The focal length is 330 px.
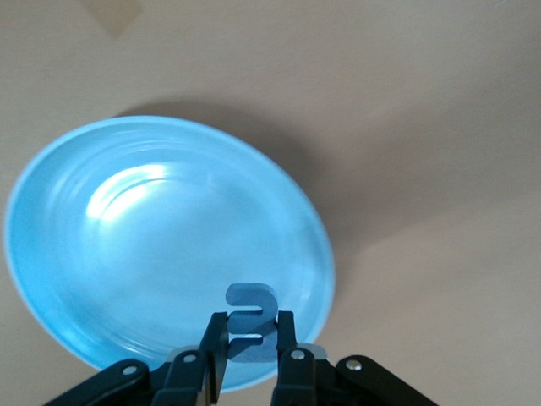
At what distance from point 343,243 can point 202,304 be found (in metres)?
0.106

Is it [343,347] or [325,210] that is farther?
[343,347]

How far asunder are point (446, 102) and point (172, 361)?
0.181 m

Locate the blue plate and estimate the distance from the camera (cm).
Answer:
(101,254), 21.5 cm

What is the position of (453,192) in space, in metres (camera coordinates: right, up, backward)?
(0.107, 0.009, -0.194)

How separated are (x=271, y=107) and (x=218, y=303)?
13.5 cm

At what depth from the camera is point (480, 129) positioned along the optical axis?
7.06 inches

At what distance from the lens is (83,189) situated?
19.5cm

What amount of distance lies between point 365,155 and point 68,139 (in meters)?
0.160

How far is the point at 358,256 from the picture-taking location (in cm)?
21.4

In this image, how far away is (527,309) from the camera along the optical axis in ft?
0.737

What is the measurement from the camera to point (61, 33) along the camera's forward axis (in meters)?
0.170

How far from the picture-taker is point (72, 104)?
7.23 inches

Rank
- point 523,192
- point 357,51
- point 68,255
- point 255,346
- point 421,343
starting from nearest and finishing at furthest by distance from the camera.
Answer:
1. point 255,346
2. point 357,51
3. point 523,192
4. point 68,255
5. point 421,343

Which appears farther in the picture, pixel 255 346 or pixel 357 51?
pixel 357 51

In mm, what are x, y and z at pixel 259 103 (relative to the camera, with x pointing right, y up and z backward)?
(-8, 56, -179)

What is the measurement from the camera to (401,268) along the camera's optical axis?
0.216m

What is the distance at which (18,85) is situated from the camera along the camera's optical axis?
0.181m
